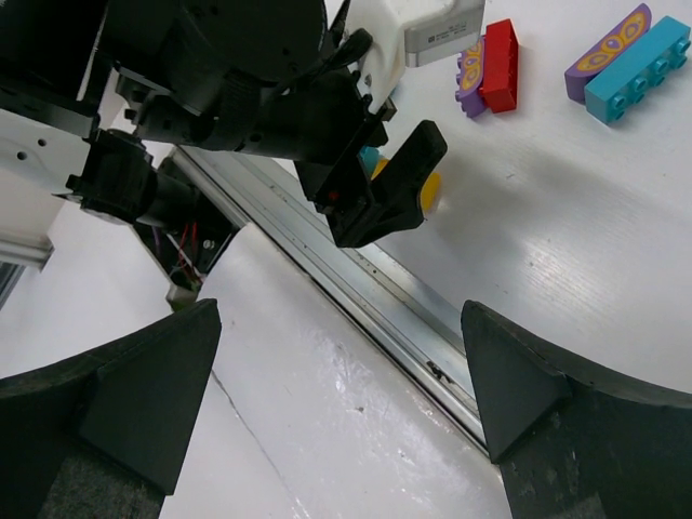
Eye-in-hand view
Question: Switching this landscape shot to portrait by rotating it 90 degrees to the left, is the lego @ (501, 69) below or above the small teal brick @ (640, 69)?
Answer: below

Question: If the wrist camera were aimed at the lego @ (501, 69), which way should it pan to aim at the small teal brick @ (640, 69), left or right?
Answer: right

Question: If the purple brick @ (469, 80) were slid right in the camera's view with the gripper held still, would the two get closer?
Answer: no

Question: Splitting the image down the middle, would the left piece hold more or less of the purple brick @ (469, 80) than the right piece?
Answer: less

